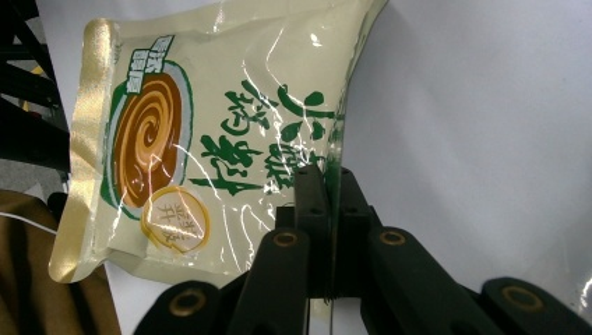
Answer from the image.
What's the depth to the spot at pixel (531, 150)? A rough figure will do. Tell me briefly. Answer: The camera depth at the spot at pixel (531, 150) is 10cm.
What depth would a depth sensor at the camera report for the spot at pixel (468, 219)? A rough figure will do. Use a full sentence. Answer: The spot at pixel (468, 219) appears at a camera distance of 10cm.
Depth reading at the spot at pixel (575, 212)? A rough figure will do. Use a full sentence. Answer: The z-distance from the camera to the spot at pixel (575, 212) is 9cm.
